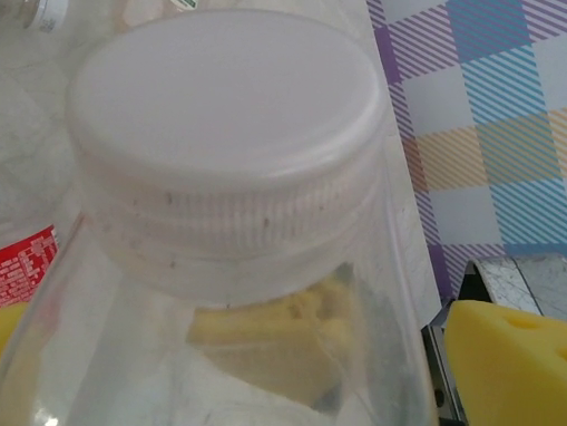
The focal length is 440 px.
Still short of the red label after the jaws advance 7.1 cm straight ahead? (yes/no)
yes

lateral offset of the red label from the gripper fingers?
From here, 11.5 cm left.

